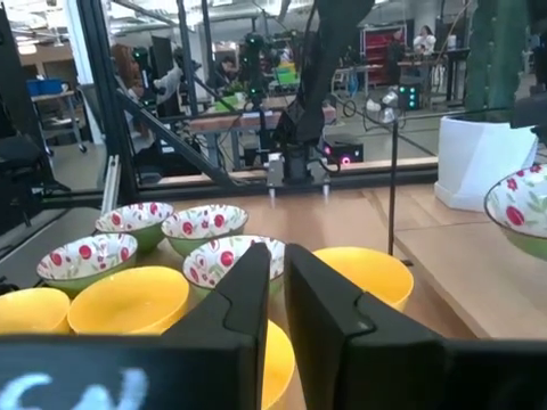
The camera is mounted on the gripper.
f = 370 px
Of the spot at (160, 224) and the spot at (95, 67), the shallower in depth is the spot at (160, 224).
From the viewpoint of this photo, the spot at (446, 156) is 611 mm away.
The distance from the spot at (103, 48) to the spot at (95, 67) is 40 mm.
